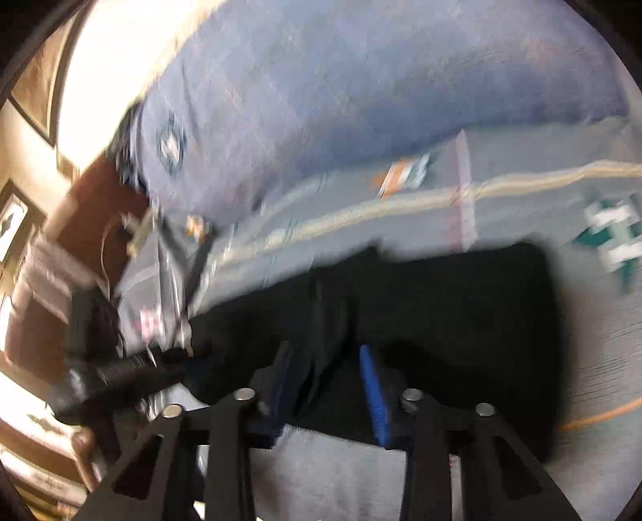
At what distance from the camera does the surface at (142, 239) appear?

about 59.4 cm

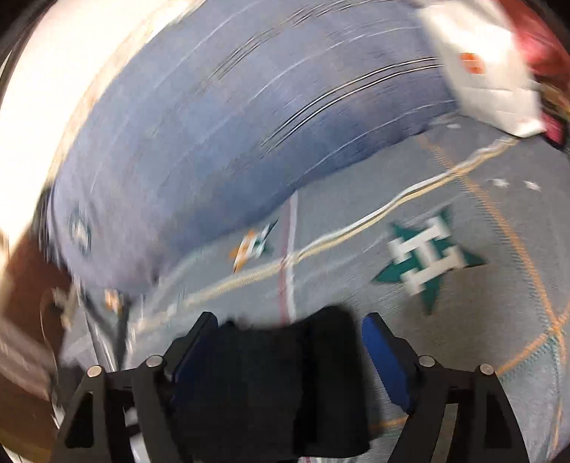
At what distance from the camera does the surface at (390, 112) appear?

about 31.3 cm

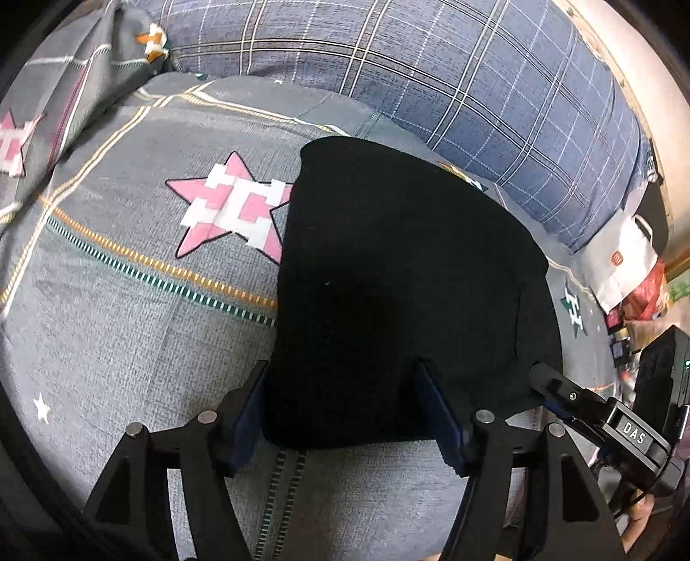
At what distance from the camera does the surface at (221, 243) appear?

about 14.0 cm

